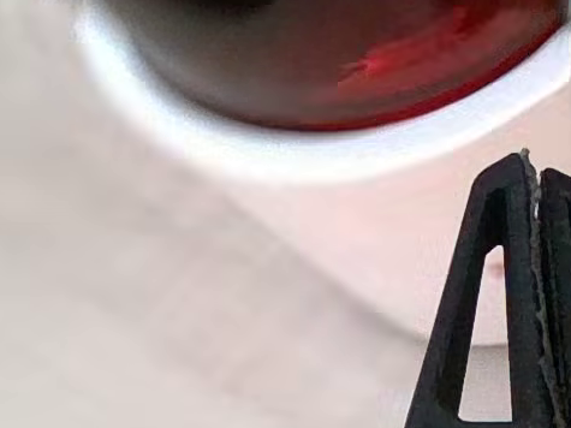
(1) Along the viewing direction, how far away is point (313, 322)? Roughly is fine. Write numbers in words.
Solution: Four hundred seventy-seven millimetres.
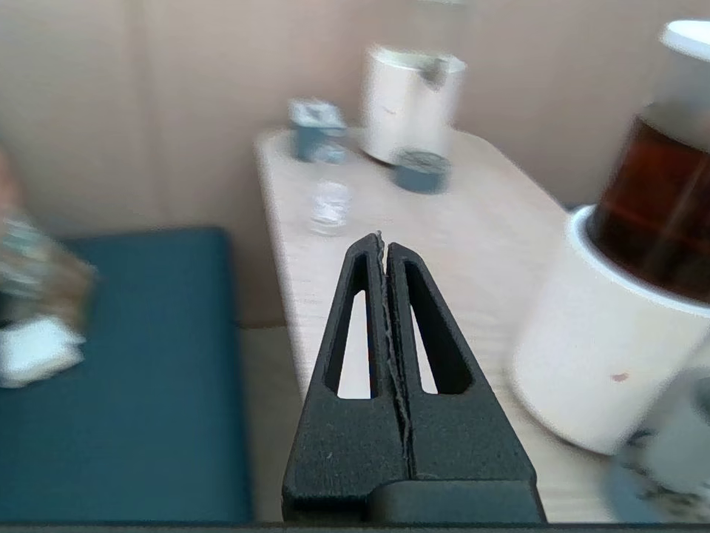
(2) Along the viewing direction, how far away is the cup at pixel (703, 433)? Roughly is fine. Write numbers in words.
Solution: Four hundred fifty millimetres.
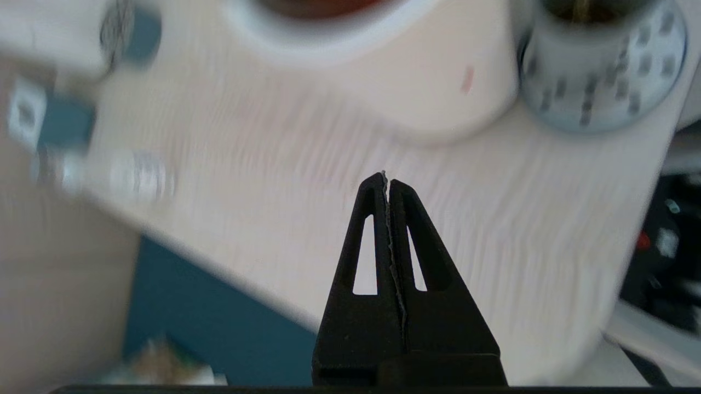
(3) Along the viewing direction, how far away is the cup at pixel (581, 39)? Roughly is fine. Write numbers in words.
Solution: Two hundred twenty-six millimetres.
